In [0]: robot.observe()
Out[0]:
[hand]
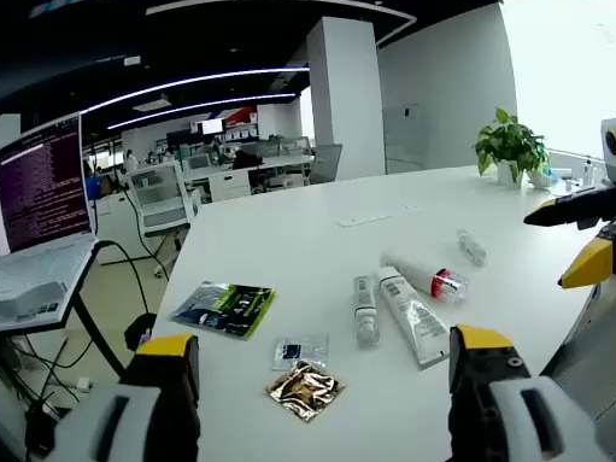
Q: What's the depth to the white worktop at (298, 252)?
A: 22.4 inches
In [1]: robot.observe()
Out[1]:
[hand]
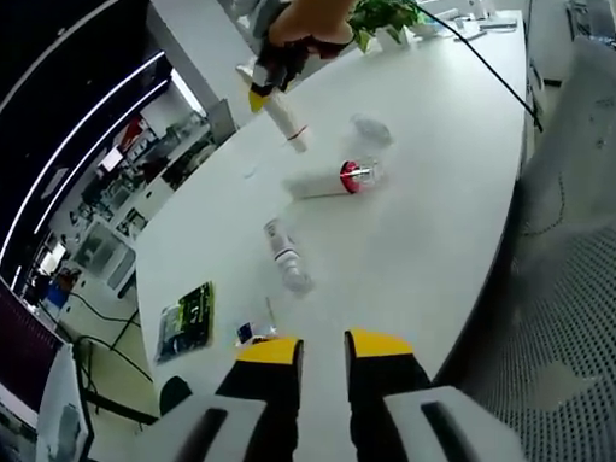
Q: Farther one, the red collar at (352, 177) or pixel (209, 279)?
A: pixel (209, 279)
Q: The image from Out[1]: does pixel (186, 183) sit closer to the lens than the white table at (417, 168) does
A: no
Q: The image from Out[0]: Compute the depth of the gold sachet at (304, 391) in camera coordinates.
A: 9.3 inches
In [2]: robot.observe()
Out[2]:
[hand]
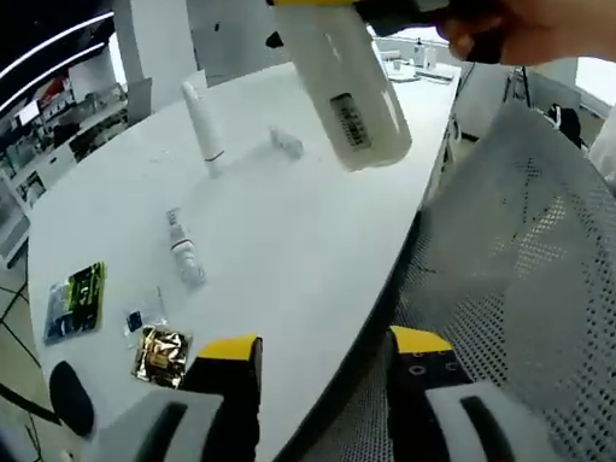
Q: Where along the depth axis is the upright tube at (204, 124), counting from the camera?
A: 14.4 inches
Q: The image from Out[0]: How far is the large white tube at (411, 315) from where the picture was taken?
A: 11.9 inches
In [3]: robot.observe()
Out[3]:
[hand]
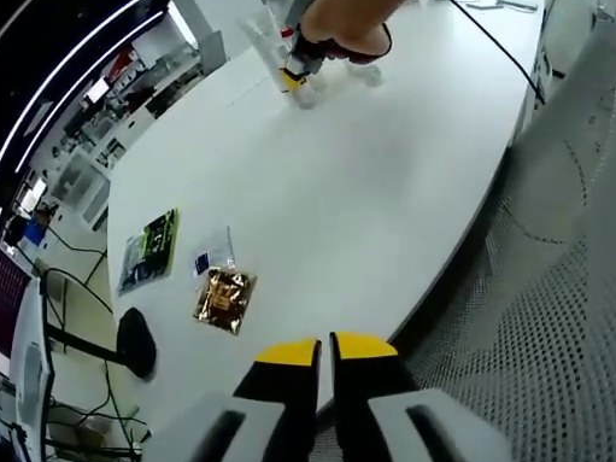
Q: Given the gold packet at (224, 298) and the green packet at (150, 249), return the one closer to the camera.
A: the gold packet
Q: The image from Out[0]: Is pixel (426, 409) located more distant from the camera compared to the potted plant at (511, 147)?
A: no
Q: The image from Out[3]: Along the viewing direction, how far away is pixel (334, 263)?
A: 8.8 inches
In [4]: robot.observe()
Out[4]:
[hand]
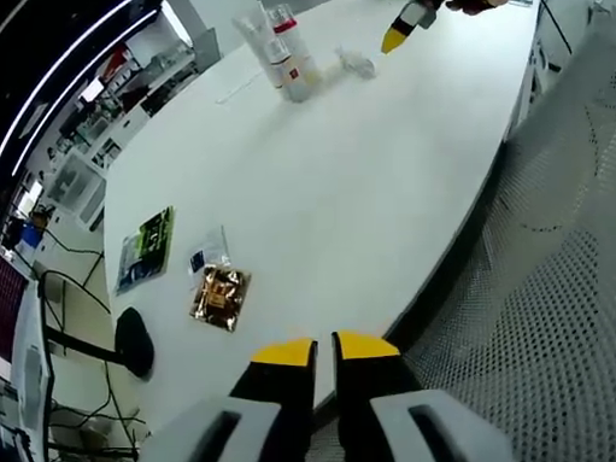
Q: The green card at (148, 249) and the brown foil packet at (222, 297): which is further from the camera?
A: the green card
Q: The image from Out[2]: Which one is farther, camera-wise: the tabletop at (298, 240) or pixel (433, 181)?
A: pixel (433, 181)
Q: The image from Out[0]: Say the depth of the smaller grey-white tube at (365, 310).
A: 12.5 inches
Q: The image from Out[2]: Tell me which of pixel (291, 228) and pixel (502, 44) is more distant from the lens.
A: pixel (291, 228)
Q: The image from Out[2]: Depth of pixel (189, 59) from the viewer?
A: 91.0 inches
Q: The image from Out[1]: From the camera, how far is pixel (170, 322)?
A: 15.5 inches
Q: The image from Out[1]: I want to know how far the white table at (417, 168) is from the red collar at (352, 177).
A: 3.8 inches
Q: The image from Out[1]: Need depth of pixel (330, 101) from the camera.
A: 29.0 inches
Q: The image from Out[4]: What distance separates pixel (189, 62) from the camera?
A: 76.2 inches
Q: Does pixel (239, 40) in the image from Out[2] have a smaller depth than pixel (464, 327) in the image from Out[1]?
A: no
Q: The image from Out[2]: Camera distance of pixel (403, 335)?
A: 3.9 inches
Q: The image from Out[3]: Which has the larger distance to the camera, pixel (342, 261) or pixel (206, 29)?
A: pixel (206, 29)
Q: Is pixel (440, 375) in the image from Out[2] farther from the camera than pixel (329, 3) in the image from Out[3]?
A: no
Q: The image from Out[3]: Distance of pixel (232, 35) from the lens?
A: 84.8 inches
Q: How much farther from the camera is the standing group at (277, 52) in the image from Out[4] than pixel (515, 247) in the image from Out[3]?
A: 6.4 inches
